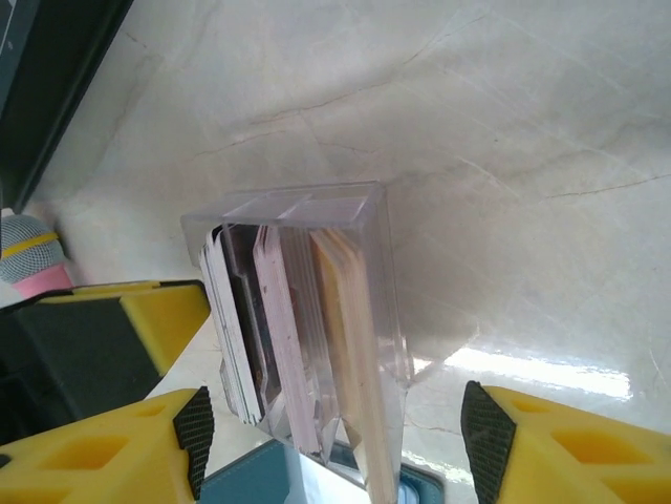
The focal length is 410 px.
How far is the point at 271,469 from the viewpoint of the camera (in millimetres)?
241

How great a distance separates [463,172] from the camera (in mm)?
157

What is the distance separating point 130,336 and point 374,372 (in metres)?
0.10

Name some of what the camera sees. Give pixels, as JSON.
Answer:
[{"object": "clear case", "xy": [304, 205]}]

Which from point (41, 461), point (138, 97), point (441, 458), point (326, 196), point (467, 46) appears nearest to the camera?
point (41, 461)

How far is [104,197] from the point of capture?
28.9 cm

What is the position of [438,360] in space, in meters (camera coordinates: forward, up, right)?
(0.189, -0.049, 0.050)

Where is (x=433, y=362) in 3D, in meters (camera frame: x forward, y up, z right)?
(0.191, -0.051, 0.048)

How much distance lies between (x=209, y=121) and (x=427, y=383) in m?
0.17

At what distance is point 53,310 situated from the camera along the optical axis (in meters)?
0.15

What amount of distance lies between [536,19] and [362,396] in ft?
0.43

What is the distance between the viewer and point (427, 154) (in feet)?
0.53

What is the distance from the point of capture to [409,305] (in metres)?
0.19

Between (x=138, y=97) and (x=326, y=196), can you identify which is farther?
(x=138, y=97)

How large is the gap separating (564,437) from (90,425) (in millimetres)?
82

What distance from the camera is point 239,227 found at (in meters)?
0.15

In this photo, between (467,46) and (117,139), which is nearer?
(467,46)

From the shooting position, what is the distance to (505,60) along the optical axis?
13.8 centimetres
